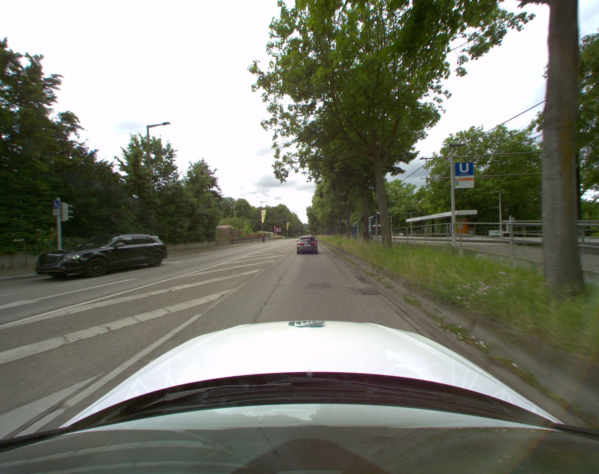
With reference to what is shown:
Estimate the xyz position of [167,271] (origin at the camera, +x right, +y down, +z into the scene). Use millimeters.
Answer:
(-6048, 1588, 9982)

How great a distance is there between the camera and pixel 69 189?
1225cm

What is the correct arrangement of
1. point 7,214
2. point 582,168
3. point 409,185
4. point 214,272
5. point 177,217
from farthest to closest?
point 409,185
point 177,217
point 582,168
point 7,214
point 214,272

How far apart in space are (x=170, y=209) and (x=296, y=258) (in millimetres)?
13569

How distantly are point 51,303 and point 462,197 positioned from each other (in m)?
33.2

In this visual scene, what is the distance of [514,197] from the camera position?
980 inches

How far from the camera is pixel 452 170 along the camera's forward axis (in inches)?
351

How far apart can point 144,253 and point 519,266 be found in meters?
14.2

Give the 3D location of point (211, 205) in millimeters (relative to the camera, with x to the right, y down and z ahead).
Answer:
(-11884, -3829, 28891)

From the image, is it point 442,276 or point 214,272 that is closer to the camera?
point 442,276

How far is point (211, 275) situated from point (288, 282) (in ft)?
11.3

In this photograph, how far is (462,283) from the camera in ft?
10.8

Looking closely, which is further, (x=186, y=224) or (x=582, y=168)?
(x=186, y=224)

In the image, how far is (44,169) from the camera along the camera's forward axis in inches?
405

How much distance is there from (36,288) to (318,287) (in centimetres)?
848

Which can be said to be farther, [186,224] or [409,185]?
[409,185]

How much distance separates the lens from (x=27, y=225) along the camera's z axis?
10841 millimetres

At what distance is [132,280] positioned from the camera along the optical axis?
7917 mm

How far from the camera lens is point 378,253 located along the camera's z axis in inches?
322

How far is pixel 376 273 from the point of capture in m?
7.74

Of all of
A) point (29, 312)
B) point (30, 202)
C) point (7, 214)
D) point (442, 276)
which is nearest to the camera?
point (442, 276)

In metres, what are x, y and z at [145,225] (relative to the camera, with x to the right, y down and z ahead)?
(-13.18, -0.84, 18.63)

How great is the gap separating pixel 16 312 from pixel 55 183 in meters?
12.3
